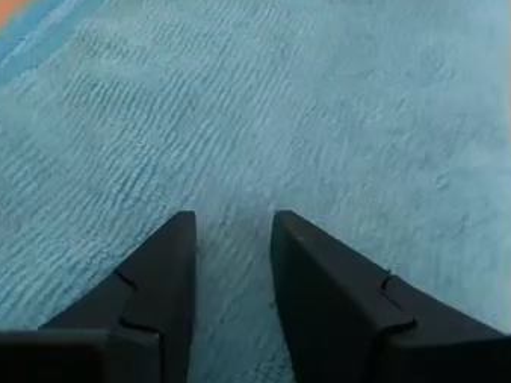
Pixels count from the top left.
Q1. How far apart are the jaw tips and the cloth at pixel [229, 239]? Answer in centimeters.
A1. 0.5 cm.

